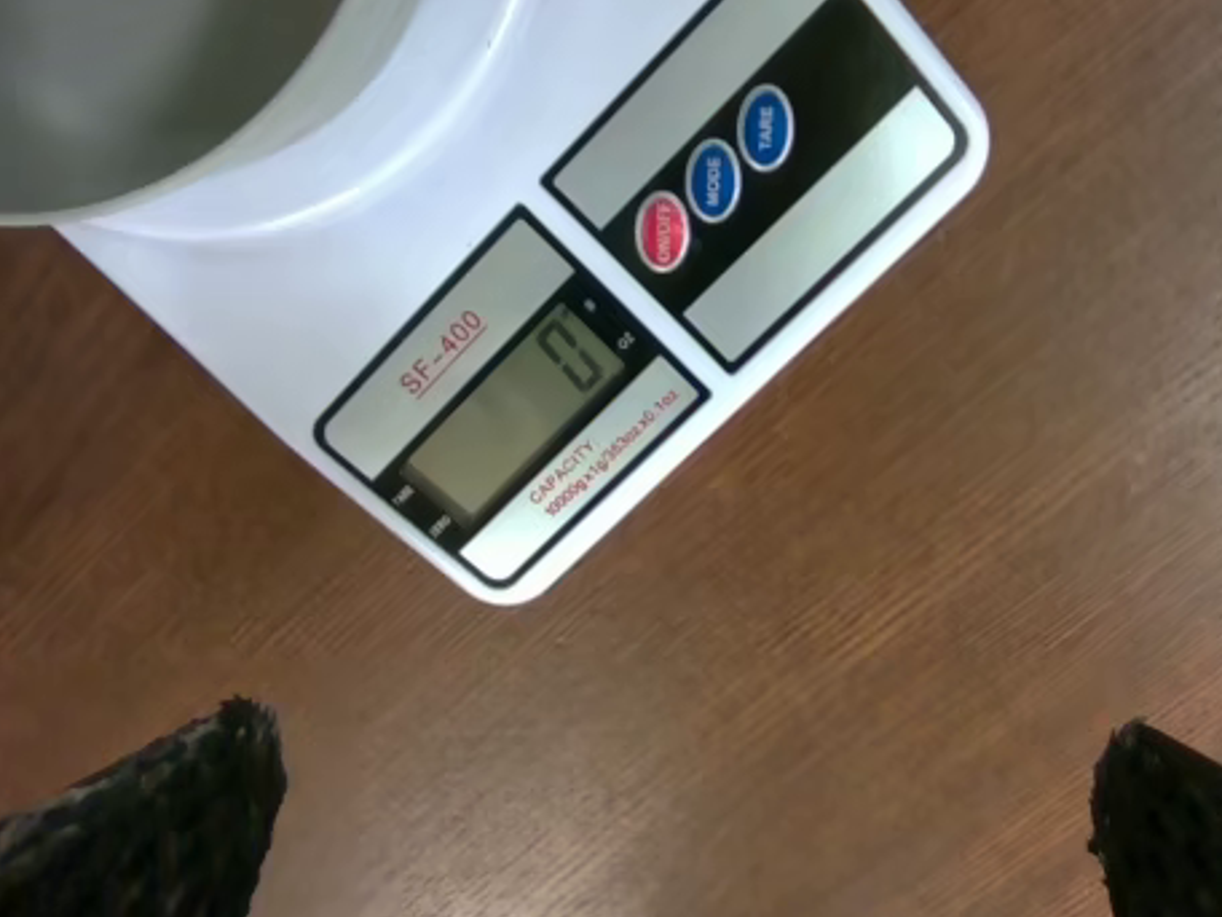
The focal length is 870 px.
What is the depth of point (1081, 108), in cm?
18.7
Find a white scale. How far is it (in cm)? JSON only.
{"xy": [497, 285], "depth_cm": 17.9}
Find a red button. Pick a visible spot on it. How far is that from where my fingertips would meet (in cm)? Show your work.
Where the fingertips would meet: at (693, 765), depth ≈ 9.5 cm
Red button: at (663, 223), depth ≈ 17.7 cm
Ahead = object depth − fingertip depth = 17.7 − 9.5 = 8.2 cm
Right of the fingertips ≈ -0.7 cm
Down from the fingertips ≈ -8.1 cm
Straight-line distance = √(ahead² + right² + down²) = √(8.2² + (-0.7)² + (-8.1)²) = 11.5 cm
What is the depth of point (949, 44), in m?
0.185
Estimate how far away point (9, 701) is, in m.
0.231
